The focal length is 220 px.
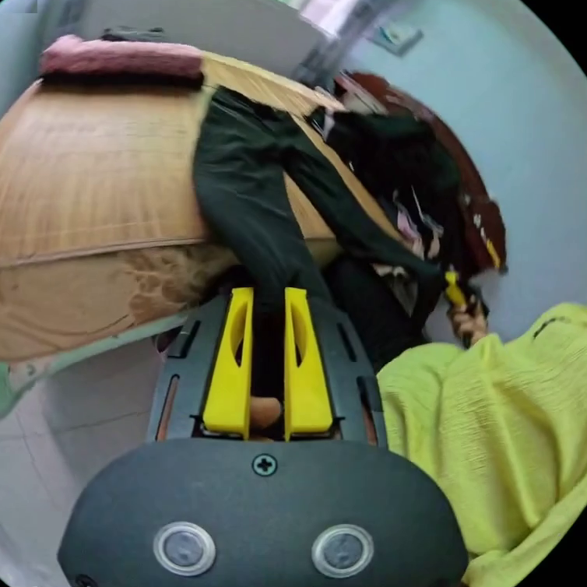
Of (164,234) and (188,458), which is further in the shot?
(164,234)

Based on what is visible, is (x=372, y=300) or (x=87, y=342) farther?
(x=372, y=300)

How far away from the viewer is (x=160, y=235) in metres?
0.29

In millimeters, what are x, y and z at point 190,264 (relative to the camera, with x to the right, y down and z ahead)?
(-171, -49, 338)

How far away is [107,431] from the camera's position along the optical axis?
19.31 inches

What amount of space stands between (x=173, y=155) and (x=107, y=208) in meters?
0.21

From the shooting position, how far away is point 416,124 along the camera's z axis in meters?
0.86

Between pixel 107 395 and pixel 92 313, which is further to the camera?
pixel 107 395

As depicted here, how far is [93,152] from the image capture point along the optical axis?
260 mm

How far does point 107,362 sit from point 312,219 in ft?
2.78

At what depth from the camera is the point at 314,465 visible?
0.153ft

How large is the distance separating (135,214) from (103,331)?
0.21 m

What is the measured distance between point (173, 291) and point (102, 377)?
1.967ft

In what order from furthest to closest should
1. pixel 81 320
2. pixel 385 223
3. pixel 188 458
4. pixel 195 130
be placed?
pixel 385 223, pixel 195 130, pixel 81 320, pixel 188 458

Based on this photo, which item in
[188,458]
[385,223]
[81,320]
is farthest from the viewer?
[385,223]

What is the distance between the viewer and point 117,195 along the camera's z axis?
0.27 meters

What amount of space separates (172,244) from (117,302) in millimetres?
133

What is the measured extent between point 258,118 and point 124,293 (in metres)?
0.61

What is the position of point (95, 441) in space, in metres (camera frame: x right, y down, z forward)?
(-0.658, 0.518, 0.445)

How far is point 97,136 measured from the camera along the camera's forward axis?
10.79 inches

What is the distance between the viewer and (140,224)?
28.0cm

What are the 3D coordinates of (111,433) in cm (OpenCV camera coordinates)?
(-61.3, 49.5, 49.7)

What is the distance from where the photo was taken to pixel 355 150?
95.1 cm
